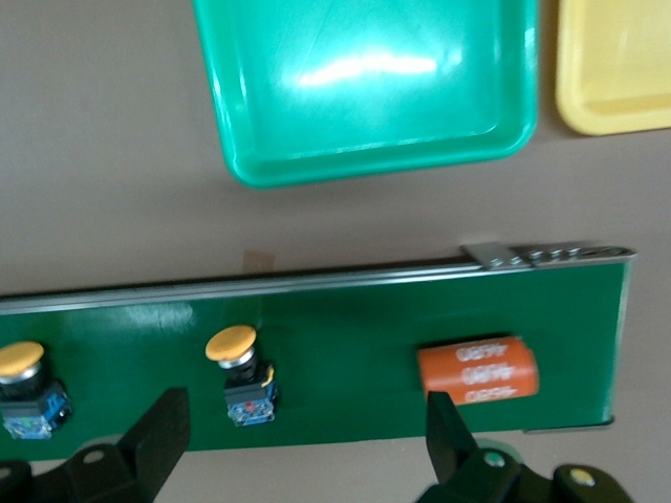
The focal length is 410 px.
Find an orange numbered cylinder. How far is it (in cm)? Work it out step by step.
Position in the image: (493, 369)
Edge pixels: (422, 379), (535, 364)
Size in pixels = √((535 − 422)² + (379 − 364)²) = 114 px
Physical size ≈ 8.6 cm
Depth = focal length × physical size ÷ size in pixels = 410 × 8.6 ÷ 114 = 30.9 cm
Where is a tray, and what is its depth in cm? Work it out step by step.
Position in the image: (331, 89)
Edge pixels: (212, 93), (535, 93)
Size in pixels = 535 − 212 = 323 px
Physical size ≈ 25.2 cm
Depth = focal length × physical size ÷ size in pixels = 410 × 25.2 ÷ 323 = 32.0 cm
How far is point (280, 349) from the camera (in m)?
0.333
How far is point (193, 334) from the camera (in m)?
0.330
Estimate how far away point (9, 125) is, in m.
0.351
